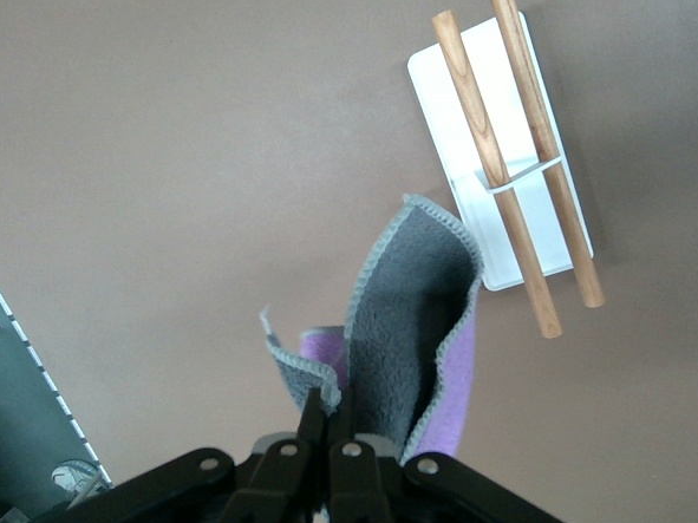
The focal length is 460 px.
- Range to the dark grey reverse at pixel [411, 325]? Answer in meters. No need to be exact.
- 0.18 meters
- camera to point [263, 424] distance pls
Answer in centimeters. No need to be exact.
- 58 centimeters
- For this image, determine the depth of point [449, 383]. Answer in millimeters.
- 162 millimeters
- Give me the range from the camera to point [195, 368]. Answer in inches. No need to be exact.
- 23 inches
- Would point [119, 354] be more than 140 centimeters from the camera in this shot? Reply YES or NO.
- NO
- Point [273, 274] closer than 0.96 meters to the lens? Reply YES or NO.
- YES
